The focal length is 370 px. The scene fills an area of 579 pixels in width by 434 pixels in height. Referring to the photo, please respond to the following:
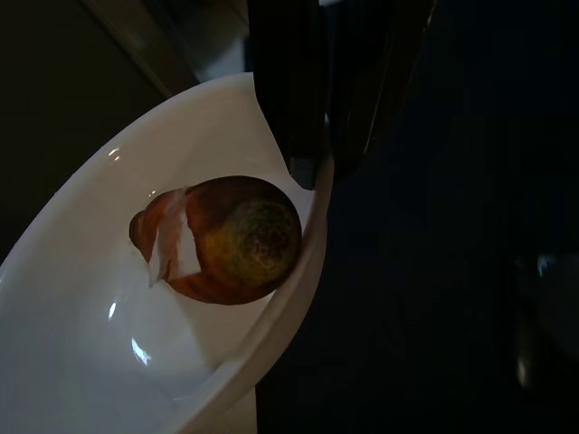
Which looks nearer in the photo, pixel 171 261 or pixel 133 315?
pixel 171 261

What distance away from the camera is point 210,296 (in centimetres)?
9.6

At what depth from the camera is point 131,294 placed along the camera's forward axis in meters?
0.17

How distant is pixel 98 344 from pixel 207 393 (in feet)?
0.35

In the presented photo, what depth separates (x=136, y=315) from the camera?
165 millimetres

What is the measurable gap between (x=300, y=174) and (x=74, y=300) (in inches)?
5.34

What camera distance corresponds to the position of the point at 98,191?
0.18m

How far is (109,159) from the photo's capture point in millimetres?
175

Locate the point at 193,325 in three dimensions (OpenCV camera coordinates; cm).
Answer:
(-3.9, 4.6, 14.8)

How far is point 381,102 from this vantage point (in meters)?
0.07

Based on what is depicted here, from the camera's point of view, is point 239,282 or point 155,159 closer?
point 239,282

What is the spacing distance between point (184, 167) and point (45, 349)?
9.7 cm

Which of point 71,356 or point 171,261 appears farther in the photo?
point 71,356

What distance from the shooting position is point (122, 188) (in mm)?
180

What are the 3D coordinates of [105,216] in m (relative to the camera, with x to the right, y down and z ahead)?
(-0.091, 0.002, 0.180)

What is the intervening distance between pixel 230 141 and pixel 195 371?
9.5cm

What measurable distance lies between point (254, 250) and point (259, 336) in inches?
0.83

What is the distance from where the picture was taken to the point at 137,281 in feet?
0.57

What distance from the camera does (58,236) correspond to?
0.17 metres

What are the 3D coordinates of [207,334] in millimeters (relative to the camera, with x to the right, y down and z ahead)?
(-32, 47, 143)

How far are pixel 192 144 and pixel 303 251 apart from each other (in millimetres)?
100
